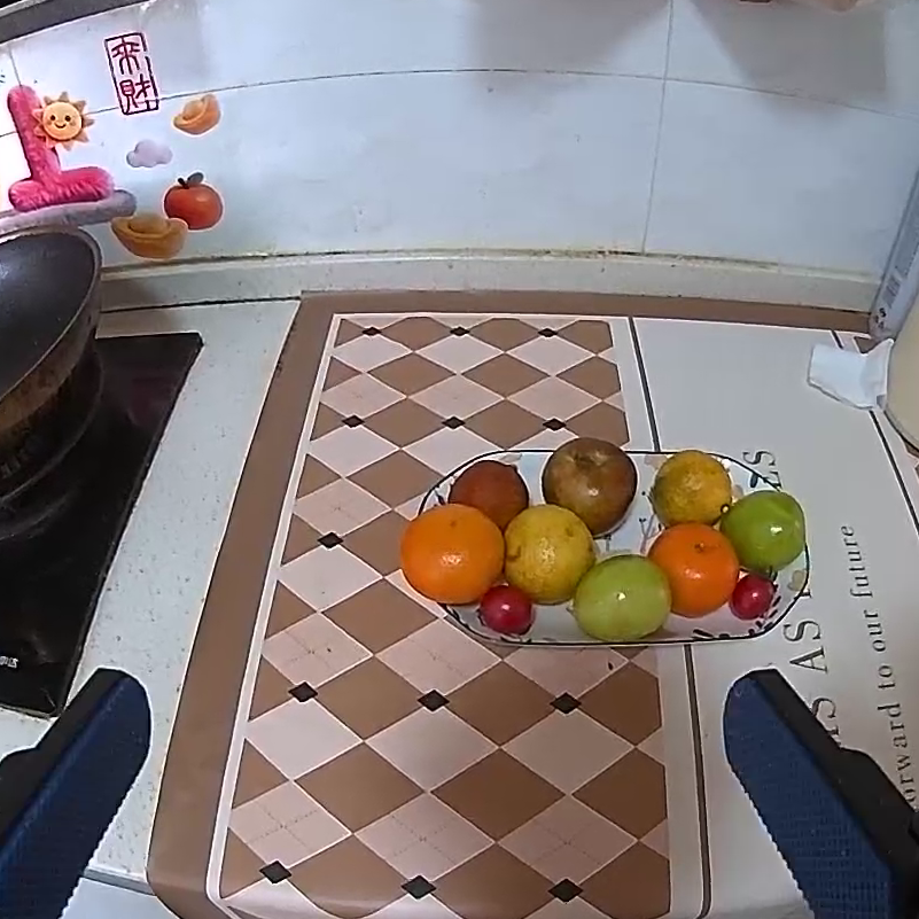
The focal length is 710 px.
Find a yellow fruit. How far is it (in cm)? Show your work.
Pixel: (545, 540)
Endpoints: (521, 589), (572, 512)
Span in the image = sqrt((572 - 521)**2 + (589 - 512)**2) = 92 px
Physical span ~ 5.7 cm
Depth = focal length * physical span / span in the image = 710 * 5.7 / 92 = 44.0 cm
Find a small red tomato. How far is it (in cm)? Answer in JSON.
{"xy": [756, 592], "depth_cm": 42.2}
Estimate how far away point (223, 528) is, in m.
0.526
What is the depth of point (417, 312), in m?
0.684
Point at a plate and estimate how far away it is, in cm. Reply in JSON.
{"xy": [552, 629], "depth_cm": 44.4}
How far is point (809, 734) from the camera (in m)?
0.088
